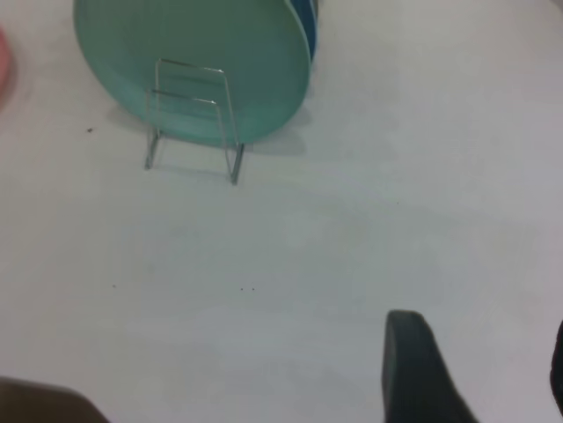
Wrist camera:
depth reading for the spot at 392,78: 0.595 m.
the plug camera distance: Not in frame.
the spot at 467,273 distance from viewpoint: 0.478 m.
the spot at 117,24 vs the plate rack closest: The spot at 117,24.
